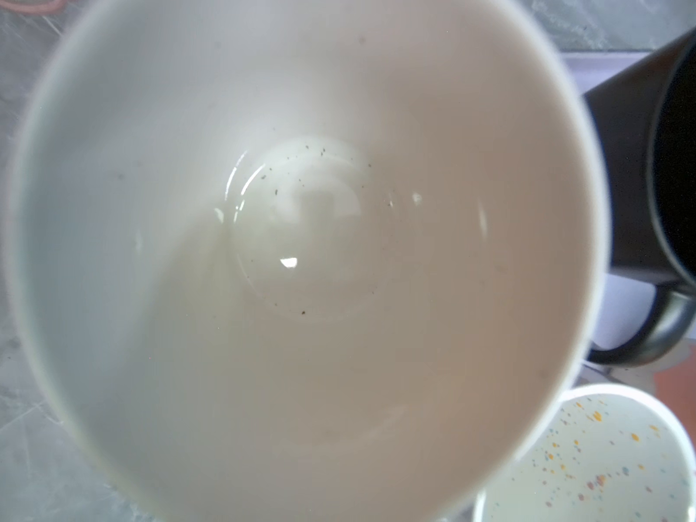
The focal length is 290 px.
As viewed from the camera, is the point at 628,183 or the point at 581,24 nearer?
the point at 628,183

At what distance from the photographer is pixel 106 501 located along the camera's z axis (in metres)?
0.172

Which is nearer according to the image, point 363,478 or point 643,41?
point 363,478

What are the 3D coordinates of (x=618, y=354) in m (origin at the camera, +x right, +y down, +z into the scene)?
(0.113, 0.036, 0.131)

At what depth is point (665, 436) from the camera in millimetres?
119

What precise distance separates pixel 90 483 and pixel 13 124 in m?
0.201

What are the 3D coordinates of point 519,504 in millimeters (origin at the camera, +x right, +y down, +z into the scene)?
(89, 118, 161)

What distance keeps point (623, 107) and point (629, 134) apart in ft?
0.040

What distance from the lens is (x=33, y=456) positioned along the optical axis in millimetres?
163

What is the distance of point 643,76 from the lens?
104mm

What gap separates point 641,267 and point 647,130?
4.5 centimetres

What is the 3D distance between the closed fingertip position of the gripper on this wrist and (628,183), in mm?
123

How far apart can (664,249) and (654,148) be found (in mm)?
30

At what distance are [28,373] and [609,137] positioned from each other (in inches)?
11.84

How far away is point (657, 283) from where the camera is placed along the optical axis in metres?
0.115

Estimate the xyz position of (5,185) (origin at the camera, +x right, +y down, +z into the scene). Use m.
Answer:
(-0.192, -0.040, 0.150)

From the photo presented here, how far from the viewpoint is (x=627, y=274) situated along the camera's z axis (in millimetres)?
123

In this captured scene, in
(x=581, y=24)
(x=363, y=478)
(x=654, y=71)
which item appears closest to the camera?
(x=363, y=478)

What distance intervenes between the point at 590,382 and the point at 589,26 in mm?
223

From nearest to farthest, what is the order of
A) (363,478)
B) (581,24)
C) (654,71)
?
(363,478)
(654,71)
(581,24)

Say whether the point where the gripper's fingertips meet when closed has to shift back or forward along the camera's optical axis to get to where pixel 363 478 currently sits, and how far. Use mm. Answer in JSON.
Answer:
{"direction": "back", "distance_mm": 26}

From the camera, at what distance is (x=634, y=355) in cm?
12.8

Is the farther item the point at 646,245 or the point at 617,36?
the point at 617,36

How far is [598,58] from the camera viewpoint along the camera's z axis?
0.640 feet

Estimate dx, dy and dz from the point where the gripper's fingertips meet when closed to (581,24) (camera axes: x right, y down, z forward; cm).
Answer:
(16.3, -19.7, 10.9)

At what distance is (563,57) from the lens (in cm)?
19.5
